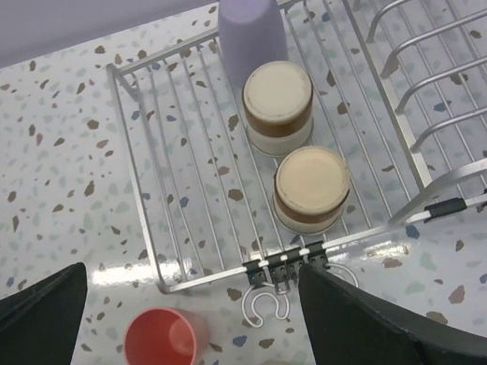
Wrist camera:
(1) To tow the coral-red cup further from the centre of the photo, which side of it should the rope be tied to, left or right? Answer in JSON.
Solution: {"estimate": "left"}
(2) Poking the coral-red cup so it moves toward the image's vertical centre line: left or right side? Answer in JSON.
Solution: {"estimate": "left"}
